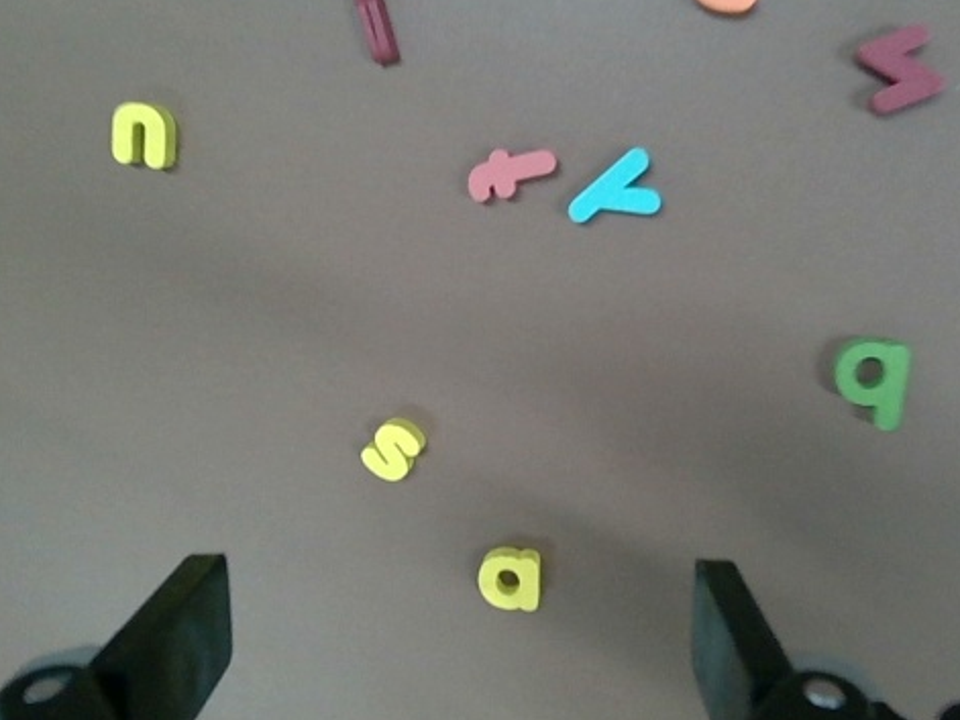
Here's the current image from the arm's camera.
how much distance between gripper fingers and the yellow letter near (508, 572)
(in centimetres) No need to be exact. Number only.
18
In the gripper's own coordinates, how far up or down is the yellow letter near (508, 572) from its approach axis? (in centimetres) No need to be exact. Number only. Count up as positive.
-8
